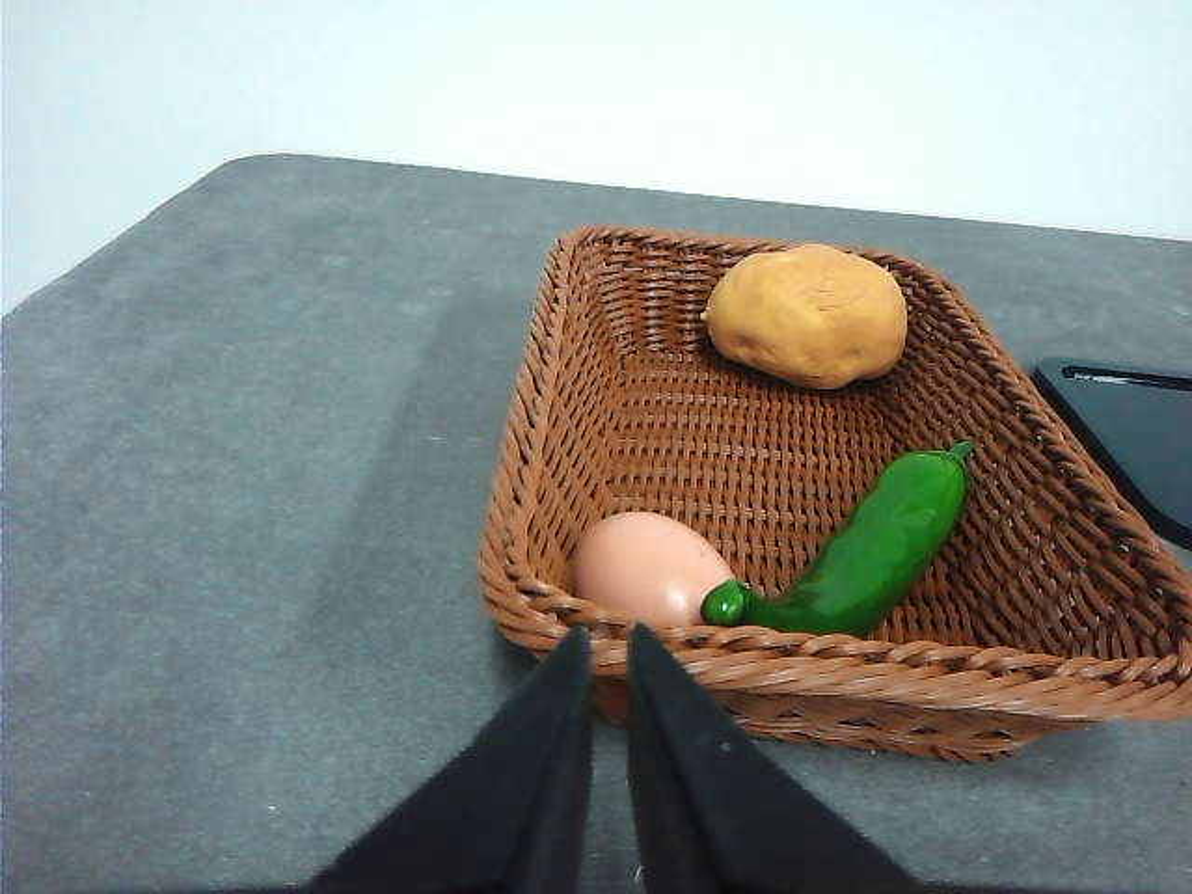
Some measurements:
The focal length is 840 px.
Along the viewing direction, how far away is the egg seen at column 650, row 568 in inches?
9.6
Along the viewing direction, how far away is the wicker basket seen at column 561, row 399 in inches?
12.0
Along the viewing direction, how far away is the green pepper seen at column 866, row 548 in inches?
11.0
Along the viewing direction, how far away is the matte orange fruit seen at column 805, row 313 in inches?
14.9
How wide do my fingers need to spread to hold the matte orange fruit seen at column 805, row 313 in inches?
3.6
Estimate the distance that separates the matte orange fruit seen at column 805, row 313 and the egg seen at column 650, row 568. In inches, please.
7.2
